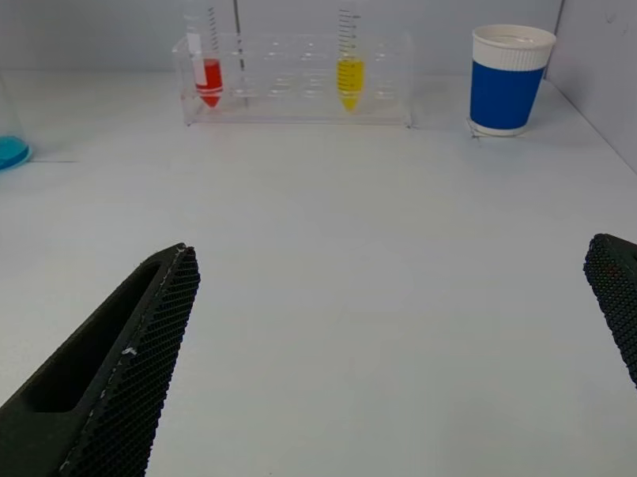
> How wide is the blue-and-white paper cup seen at (511, 50), for grasping purposes? [meters] Answer in a sentence.
That'd be about 0.063m.
